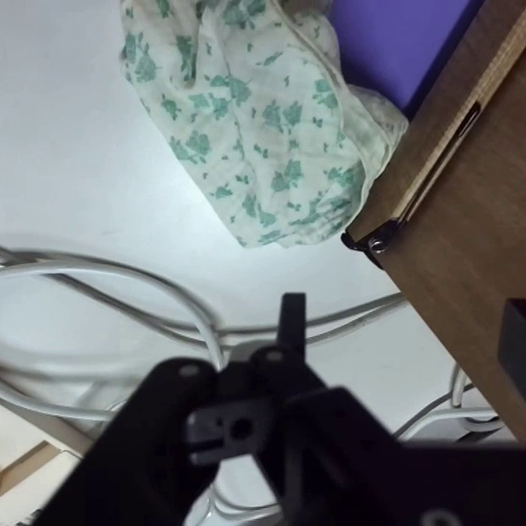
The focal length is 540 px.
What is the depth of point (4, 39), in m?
0.306
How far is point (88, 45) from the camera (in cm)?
31.2
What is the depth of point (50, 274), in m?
0.396
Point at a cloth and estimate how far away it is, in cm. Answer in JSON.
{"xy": [256, 116], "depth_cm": 29.2}
